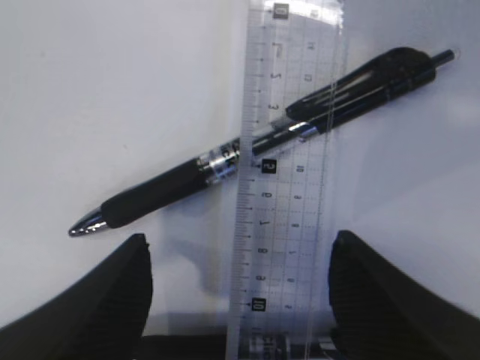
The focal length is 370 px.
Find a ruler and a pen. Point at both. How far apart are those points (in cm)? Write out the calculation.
Ruler: at (295, 52), depth ≈ 13.1 cm
Pen: at (400, 70), depth ≈ 12.4 cm
Offset across the image ≈ 3.5 cm
Depth offset = 13.1 - 12.4 = 0.7 cm
Straight-line distance = sqrt(offset across the image^2 + depth offset^2) = sqrt(3.5^2 + 0.7^2) = 3.6 cm
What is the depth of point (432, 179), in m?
0.137
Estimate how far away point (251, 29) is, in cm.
13.1
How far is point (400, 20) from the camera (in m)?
0.130
